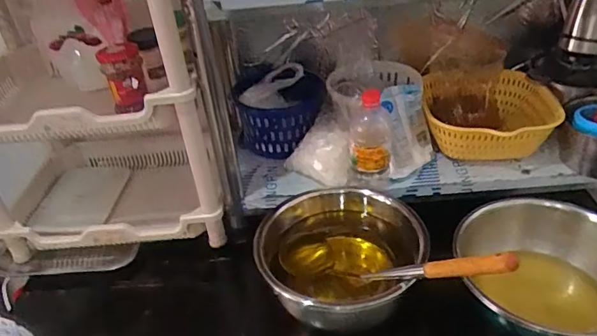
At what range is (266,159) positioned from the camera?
0.94 meters

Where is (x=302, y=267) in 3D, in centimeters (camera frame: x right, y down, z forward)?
(0.7, 15.7, 77.5)

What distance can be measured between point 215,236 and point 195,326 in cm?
16.0

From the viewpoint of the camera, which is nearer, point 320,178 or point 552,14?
point 320,178

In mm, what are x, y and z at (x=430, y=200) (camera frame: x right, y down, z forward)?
(235, 57, 872)

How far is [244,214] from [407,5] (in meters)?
0.51

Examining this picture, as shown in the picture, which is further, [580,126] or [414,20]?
[414,20]

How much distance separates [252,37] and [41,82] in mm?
415

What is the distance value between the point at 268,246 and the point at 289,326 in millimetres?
148

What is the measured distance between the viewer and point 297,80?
0.92 m

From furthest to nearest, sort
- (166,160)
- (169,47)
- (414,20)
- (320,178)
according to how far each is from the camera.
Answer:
(166,160)
(414,20)
(320,178)
(169,47)

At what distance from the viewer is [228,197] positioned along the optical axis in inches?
34.15

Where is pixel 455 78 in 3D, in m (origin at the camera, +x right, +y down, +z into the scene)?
(0.327, -0.186, 1.021)

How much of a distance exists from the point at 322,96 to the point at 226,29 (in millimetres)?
228

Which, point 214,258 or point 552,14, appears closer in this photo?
point 214,258

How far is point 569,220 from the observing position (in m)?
0.77

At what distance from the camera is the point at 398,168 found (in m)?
0.86

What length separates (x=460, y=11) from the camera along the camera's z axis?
95.9 cm

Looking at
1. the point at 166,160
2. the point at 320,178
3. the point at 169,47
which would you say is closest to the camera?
the point at 169,47

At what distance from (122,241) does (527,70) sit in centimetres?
85.8

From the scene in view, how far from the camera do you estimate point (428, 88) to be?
1010 millimetres

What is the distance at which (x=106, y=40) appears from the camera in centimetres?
88.0

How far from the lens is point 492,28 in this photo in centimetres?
102.6
